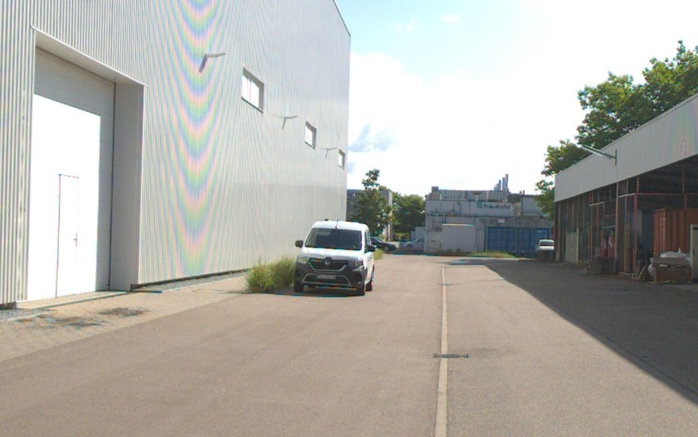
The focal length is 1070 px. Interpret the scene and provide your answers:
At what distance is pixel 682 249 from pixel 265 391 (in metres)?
31.8

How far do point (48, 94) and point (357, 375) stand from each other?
11.0 m

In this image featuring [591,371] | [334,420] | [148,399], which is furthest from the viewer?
[591,371]

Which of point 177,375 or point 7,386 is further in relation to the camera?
point 177,375

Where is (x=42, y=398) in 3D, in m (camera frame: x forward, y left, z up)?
(9.73, 2.69, -1.51)

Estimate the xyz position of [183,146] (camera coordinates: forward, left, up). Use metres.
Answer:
(28.07, 4.22, 1.77)

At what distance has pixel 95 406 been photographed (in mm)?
9260

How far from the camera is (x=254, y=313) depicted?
20201 mm

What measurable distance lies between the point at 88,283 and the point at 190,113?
277 inches

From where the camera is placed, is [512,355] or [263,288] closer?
[512,355]

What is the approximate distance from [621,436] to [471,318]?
12745 millimetres

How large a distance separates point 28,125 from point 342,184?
173ft

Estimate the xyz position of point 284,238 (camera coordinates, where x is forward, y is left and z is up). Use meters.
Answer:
(45.68, 2.70, -0.80)

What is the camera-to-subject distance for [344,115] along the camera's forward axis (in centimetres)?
7160

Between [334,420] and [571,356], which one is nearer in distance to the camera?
[334,420]

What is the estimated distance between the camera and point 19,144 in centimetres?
1757

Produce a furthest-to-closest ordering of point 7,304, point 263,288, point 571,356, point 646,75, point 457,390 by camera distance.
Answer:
point 646,75
point 263,288
point 7,304
point 571,356
point 457,390

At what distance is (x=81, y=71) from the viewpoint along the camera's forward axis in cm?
2229

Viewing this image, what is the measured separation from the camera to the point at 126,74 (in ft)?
75.7

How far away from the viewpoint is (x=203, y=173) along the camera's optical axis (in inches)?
1200

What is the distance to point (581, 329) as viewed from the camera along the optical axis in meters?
17.8

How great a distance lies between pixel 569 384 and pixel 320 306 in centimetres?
1218

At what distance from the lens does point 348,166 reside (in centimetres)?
7360
